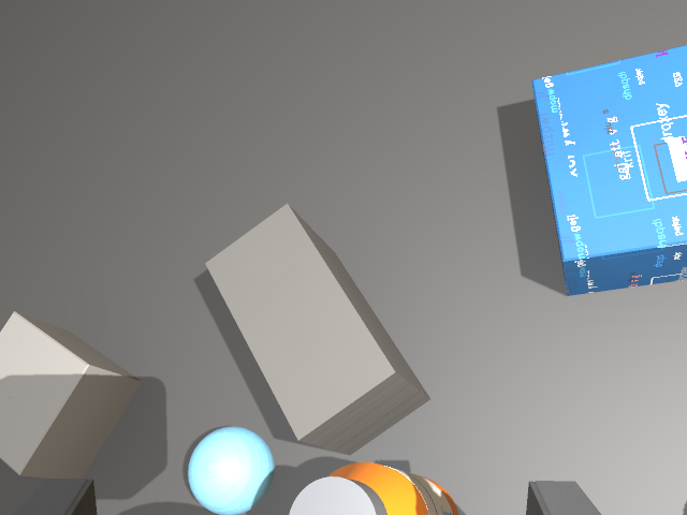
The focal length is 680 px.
Between the box near x=651, y=171 and pixel x=420, y=91, the lens is nearest to the box near x=651, y=171.
The distance between the lens and pixel x=110, y=368 is 357 mm.
Comparing how far pixel x=121, y=362 and the block near x=315, y=335 are from the camera, the nearer is the block near x=315, y=335.
When pixel x=206, y=381 and the ball near x=231, y=470 are compared by camera distance, the farther is pixel x=206, y=381.
The nearer to the camera, of pixel x=61, y=82 and pixel x=565, y=174, is pixel x=565, y=174.
The distance between the lens and pixel x=626, y=122 is 282 mm.
The distance separating pixel x=121, y=362 and the ball near x=231, y=470 is roughly 120 mm.
